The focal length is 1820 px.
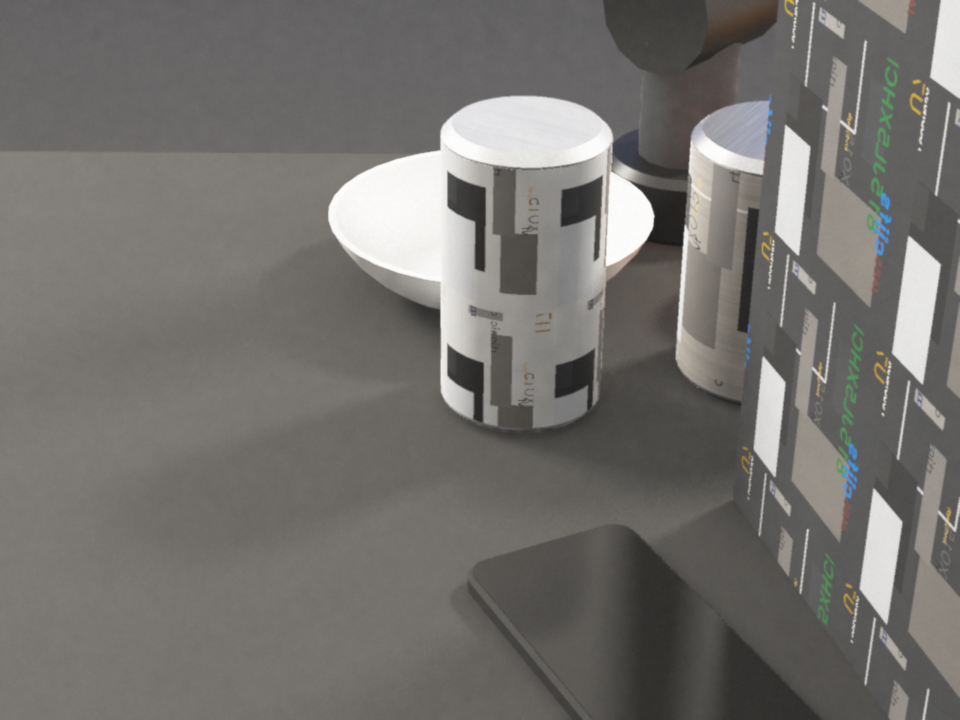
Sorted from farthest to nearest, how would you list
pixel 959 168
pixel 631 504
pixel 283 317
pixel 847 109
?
1. pixel 283 317
2. pixel 631 504
3. pixel 847 109
4. pixel 959 168

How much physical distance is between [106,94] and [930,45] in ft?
8.356

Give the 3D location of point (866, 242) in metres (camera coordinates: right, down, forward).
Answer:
(0.118, -0.036, 0.558)

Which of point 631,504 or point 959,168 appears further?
point 631,504

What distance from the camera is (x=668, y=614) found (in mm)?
618

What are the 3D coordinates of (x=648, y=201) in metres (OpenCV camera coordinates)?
(0.081, -0.076, 0.877)

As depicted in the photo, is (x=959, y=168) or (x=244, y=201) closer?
(x=959, y=168)

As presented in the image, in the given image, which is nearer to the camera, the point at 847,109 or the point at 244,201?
the point at 847,109

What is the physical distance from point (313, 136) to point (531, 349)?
2112 millimetres

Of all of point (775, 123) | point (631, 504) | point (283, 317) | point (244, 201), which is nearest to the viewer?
point (775, 123)

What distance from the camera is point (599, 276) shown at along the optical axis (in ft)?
2.348

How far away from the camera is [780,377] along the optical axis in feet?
2.083

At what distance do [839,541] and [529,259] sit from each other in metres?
0.166

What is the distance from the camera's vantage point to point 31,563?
2.146ft

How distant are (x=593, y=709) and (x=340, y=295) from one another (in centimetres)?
31.5

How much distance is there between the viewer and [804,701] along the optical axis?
22.82 inches

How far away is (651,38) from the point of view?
33.34 inches

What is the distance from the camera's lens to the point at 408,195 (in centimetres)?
88.4

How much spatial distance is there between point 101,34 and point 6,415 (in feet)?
8.340

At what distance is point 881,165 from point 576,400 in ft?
0.720

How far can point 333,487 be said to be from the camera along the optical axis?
27.52 inches

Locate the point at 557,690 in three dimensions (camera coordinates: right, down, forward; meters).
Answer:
(0.025, 0.106, 0.586)

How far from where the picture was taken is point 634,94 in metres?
2.944
